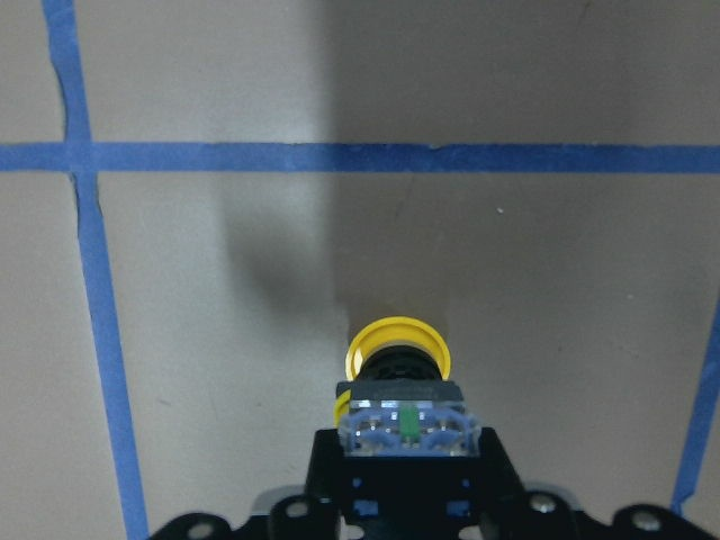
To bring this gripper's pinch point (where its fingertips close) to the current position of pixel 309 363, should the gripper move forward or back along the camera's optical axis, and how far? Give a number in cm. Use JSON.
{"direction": "forward", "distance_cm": 4.5}

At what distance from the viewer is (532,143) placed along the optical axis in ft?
0.600

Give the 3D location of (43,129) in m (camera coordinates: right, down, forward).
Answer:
(-0.108, -0.048, 0.176)

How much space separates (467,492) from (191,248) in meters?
0.124

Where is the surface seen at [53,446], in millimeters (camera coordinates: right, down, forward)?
(-127, 71, 213)

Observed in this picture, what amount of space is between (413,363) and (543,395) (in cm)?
7.2

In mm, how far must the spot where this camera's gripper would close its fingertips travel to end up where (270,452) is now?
78

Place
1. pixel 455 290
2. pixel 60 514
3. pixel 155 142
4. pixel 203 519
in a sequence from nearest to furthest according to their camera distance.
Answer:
pixel 203 519 < pixel 155 142 < pixel 455 290 < pixel 60 514

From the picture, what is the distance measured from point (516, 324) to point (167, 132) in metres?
0.146

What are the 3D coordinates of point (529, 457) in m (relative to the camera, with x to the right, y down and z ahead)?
(0.071, 0.079, 0.222)

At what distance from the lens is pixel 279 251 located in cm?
19.1

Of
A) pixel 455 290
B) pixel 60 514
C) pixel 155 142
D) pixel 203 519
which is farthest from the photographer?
pixel 60 514

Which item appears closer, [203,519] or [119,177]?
[203,519]

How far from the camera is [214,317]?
198mm

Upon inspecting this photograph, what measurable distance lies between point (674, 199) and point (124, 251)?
0.661ft

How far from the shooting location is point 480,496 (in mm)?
130

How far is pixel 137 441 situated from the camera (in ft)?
0.700

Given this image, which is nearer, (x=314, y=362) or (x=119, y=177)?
(x=119, y=177)

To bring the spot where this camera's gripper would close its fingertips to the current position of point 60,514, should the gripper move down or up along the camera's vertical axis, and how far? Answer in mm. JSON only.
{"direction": "down", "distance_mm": 47}

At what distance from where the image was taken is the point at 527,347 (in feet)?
0.678

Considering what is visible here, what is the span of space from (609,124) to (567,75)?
2.3 centimetres

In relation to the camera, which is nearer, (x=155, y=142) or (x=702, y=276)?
(x=155, y=142)

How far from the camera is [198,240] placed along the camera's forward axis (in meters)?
0.189

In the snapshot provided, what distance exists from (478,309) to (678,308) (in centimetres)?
7.9

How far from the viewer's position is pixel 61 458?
0.214 meters

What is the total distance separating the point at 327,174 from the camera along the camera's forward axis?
0.184 m

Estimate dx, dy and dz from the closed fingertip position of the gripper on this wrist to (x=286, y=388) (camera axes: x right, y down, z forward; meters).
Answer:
(-0.043, -0.011, 0.048)
